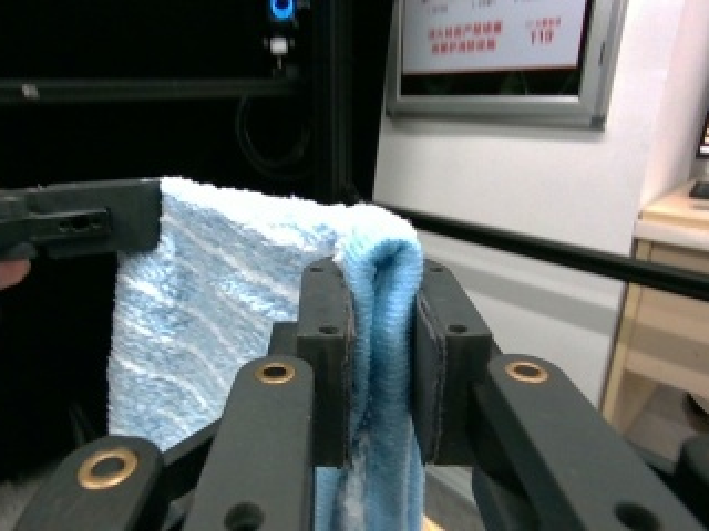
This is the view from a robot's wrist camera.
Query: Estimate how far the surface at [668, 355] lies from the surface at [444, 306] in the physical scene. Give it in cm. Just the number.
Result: 133.1
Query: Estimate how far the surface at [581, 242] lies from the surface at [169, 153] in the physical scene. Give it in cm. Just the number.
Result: 103.4
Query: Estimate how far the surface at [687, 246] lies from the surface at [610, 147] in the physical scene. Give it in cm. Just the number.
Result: 27.0
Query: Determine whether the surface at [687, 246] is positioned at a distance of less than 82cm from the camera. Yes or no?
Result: no
